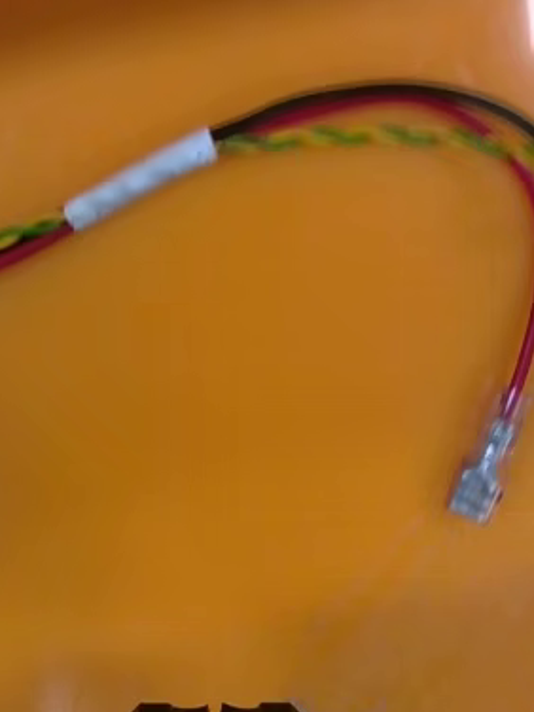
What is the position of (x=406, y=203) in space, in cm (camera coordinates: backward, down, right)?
(-11.5, -2.3, 2.1)

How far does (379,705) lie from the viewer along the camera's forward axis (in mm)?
131

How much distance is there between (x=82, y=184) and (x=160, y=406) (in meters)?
0.04

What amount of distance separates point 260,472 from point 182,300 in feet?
0.10

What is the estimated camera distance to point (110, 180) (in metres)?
0.11

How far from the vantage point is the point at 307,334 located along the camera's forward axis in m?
0.12

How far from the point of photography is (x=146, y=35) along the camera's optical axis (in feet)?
0.35

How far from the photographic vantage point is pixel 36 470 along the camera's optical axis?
120mm

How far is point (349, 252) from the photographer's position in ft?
0.38

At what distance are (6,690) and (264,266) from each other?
8.6cm

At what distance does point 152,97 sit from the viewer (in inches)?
4.33

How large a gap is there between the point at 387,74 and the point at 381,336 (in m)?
0.04

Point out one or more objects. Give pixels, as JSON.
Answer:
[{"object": "cable", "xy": [345, 135]}]

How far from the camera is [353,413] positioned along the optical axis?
121mm

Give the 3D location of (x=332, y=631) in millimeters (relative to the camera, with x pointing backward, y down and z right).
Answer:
(-128, 47, 11)
